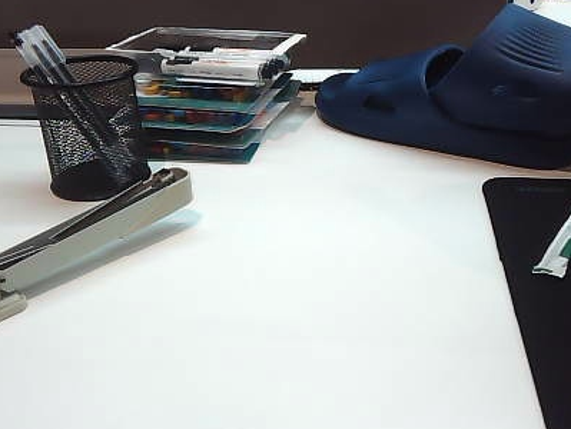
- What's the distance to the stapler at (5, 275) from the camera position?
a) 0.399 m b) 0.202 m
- a
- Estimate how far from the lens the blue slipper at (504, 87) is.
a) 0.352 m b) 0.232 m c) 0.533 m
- c
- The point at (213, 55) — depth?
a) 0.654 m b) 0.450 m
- a
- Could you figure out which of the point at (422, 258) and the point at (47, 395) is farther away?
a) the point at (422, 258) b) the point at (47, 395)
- a
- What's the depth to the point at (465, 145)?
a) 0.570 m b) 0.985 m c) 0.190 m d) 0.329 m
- a
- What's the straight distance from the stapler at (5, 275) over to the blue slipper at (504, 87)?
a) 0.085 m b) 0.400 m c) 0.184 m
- b
